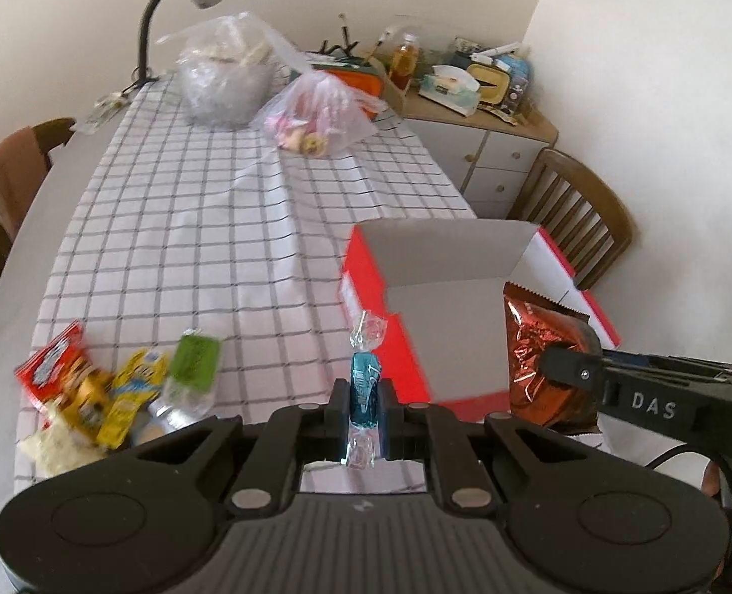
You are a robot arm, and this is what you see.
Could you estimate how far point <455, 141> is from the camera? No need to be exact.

Somewhere near 971 mm.

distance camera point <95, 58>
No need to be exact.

I'd estimate 670 mm.

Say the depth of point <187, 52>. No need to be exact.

Approximately 568 mm.

